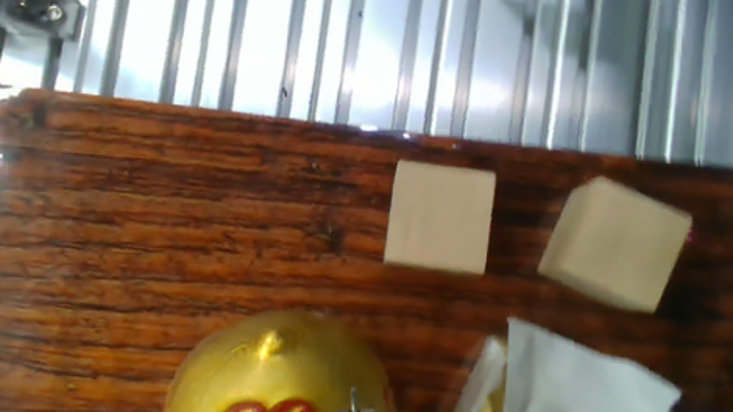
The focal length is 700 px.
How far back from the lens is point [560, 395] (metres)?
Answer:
0.433 m
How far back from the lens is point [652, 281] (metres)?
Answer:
0.412 m
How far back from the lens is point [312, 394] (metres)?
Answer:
0.348 m
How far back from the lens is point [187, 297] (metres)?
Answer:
0.465 m
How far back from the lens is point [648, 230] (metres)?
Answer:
0.416 m
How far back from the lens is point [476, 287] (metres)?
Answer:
0.469 m
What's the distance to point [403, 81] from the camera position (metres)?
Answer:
0.487 m
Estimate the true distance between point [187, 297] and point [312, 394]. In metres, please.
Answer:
0.152 m
